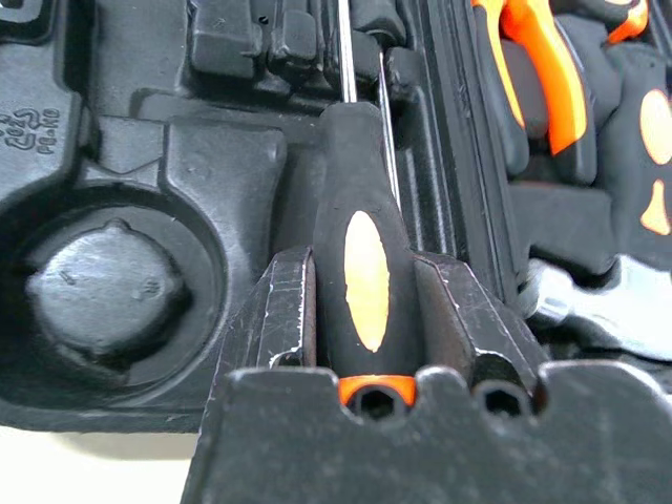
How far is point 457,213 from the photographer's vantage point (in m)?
0.136

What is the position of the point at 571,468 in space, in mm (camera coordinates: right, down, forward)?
(23, 21, 39)

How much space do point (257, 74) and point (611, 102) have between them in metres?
0.152

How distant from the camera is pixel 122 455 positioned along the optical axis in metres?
0.101

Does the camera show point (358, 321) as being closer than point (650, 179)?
Yes

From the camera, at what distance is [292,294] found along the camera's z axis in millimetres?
73

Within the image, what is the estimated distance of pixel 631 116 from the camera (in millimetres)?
177

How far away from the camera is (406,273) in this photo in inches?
3.41

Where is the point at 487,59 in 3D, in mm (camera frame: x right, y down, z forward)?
(62, -75, 162)

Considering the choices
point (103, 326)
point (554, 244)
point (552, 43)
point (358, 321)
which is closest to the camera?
point (358, 321)

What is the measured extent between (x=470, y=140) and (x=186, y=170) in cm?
9.6

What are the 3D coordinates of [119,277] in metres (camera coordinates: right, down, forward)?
(-0.052, 0.007, 0.103)

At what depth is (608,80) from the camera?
0.601 feet

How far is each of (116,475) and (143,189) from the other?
0.072 metres

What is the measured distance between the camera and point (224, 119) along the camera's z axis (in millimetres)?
141

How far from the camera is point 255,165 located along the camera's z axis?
122 mm

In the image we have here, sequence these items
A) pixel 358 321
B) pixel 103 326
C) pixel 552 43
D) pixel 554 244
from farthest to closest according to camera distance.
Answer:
1. pixel 552 43
2. pixel 554 244
3. pixel 103 326
4. pixel 358 321

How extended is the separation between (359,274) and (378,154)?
0.120 ft

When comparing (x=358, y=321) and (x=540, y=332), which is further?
(x=540, y=332)

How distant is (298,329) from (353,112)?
6.9cm

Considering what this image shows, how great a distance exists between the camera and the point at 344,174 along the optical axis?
9.9cm

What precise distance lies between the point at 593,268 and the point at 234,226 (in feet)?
0.420
